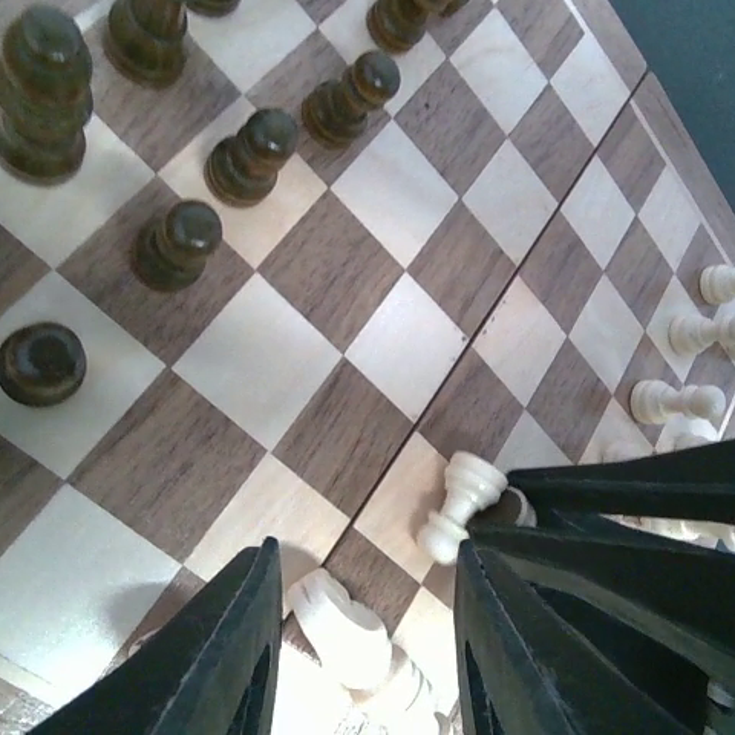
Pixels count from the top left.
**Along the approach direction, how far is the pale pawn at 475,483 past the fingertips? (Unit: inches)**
2.2 inches

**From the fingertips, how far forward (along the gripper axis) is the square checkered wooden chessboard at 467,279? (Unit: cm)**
9.7 centimeters

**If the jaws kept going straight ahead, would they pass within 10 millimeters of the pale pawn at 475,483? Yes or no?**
no

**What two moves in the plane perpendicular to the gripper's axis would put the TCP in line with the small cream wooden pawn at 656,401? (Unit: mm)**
right 96 millimeters, down 26 millimeters

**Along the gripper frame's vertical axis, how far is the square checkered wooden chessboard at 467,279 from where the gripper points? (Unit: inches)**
up 0.8 inches

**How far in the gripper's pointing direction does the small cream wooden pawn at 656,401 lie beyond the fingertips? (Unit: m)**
0.109 meters

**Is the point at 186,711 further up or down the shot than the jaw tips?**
down

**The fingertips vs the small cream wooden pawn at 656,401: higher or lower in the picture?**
lower

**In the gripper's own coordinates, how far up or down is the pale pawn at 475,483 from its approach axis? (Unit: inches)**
down 0.9 inches

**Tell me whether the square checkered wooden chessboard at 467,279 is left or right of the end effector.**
right

